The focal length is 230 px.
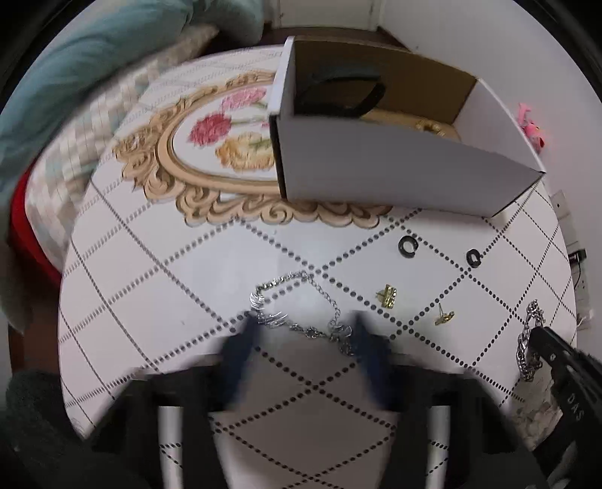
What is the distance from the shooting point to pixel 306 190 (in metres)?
0.139

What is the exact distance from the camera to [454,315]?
0.127 m

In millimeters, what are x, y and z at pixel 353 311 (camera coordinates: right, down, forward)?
(29, 32, 130)

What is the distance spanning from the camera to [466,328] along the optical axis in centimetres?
12.4

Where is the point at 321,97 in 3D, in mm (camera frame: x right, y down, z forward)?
(17, -145, 175)

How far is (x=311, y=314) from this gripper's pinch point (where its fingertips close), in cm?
0.5

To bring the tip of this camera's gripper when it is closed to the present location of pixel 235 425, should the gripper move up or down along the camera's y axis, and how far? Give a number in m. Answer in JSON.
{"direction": "down", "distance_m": 0.068}

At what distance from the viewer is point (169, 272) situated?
5.40 inches

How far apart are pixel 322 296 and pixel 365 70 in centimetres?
16.5

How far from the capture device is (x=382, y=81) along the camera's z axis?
0.415ft

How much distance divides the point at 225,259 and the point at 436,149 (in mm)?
137

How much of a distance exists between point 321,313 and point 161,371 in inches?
4.41

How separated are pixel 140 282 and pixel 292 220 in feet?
0.388

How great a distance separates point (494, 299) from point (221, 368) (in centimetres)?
18.5

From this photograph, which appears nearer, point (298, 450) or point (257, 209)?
point (298, 450)

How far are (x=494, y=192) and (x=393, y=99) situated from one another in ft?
0.419

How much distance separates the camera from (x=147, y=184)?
162 millimetres

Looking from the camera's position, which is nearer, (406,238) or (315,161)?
(315,161)

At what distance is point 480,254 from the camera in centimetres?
14.0

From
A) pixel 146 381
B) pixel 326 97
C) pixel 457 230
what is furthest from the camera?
pixel 326 97

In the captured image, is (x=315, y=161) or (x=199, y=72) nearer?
(x=315, y=161)

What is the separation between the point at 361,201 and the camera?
150mm

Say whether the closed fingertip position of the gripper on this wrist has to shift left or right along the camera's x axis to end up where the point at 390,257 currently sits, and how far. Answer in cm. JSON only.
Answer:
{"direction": "right", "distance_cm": 5.6}

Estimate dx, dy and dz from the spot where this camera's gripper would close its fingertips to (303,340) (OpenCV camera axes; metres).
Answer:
(0.000, 0.014, -0.006)

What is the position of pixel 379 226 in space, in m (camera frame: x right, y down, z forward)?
(0.050, -0.019, 0.147)

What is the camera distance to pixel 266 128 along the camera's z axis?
0.177 meters

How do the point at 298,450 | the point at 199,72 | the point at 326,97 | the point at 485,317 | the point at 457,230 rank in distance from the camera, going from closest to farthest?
the point at 298,450 < the point at 485,317 < the point at 457,230 < the point at 326,97 < the point at 199,72
